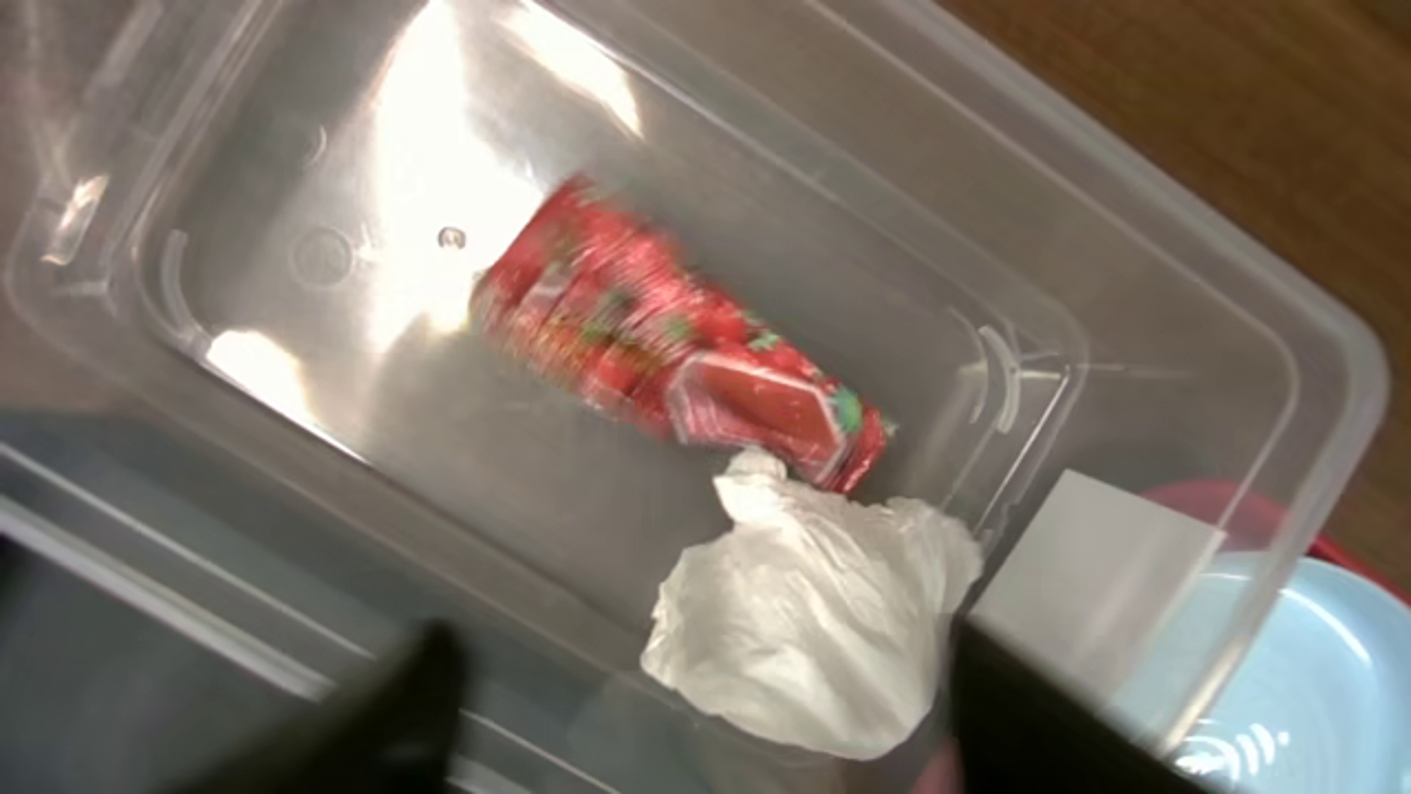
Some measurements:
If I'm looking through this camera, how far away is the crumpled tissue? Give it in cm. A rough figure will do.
20
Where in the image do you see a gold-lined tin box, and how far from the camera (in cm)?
Not in frame.
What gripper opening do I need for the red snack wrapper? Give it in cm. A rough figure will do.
5
